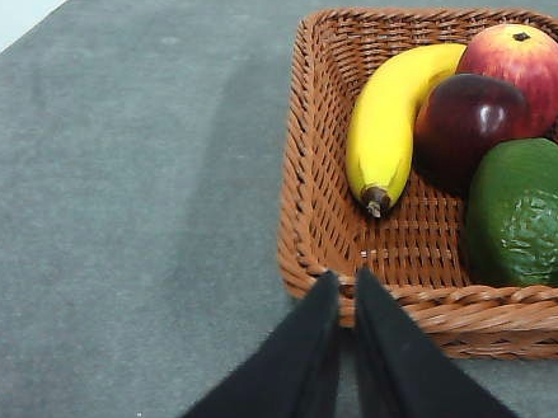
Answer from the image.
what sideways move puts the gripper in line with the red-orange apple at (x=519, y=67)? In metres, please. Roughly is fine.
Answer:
right by 0.10
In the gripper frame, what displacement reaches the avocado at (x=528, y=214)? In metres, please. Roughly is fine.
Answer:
right by 0.08, down by 0.04, forward by 0.11
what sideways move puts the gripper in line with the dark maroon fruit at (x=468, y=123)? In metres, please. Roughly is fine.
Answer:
right by 0.06
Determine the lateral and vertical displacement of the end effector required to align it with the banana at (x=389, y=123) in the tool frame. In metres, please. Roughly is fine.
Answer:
right by 0.02, down by 0.03
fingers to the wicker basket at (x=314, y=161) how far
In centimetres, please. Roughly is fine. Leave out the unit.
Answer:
15
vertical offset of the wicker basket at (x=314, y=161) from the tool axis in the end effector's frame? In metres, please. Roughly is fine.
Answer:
down by 0.03
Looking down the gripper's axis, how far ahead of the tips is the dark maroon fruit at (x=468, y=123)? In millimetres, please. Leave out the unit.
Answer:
188
